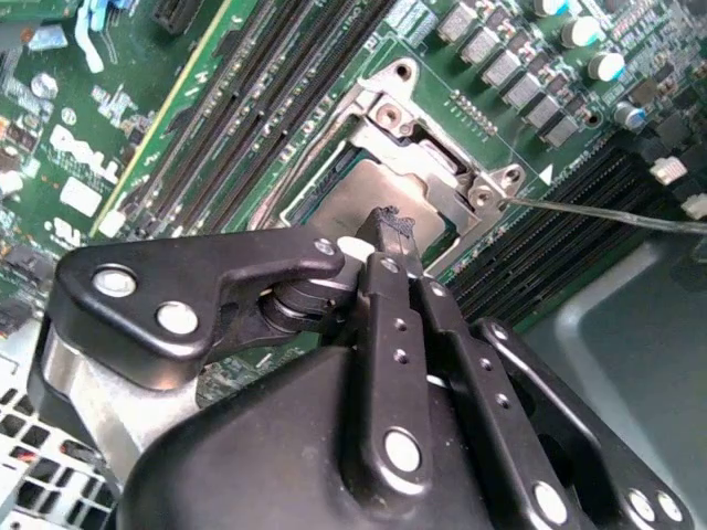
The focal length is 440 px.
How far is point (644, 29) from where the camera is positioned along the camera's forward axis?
138 mm

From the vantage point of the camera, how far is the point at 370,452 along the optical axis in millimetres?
60

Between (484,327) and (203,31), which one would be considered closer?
(484,327)

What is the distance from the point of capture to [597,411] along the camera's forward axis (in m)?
0.155

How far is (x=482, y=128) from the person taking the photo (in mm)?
154

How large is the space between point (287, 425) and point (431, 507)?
0.080 ft

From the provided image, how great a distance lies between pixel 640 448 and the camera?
13.8cm

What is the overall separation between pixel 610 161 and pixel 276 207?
0.406 ft

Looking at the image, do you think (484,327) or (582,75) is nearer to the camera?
(484,327)

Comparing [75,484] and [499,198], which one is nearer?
[499,198]

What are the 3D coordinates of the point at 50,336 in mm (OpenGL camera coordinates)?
(-50, -12, -71)

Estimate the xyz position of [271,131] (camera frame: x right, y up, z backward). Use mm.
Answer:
(-29, 46, -155)

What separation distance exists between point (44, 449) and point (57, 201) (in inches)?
5.41

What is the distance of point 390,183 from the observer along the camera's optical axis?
0.517ft

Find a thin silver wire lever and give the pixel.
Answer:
(614,213)

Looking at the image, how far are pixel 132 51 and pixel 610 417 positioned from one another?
0.205 meters

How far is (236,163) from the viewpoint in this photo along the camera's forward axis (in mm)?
160

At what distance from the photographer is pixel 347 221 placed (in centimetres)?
16.4
